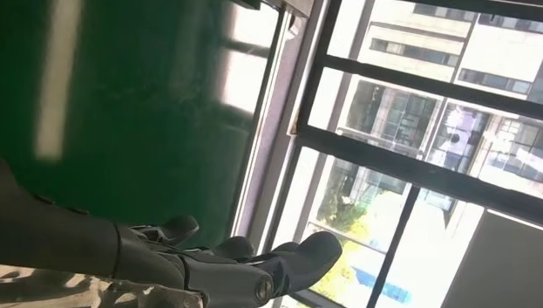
Estimate the distance between the camera and the spot at [526, 275]. Report lengths in feet.
roughly 7.1 feet

What is the distance between the camera and the spot at [491, 93]? Report lengths in feet.
roughly 7.8 feet

Determine whether the spot at [516, 82] is positioned at a distance of less than 11 feet from the camera. Reply YES or NO.
YES

What distance separates the spot at [405, 249] from the camera? Report lengths in feet.
roughly 8.5 feet

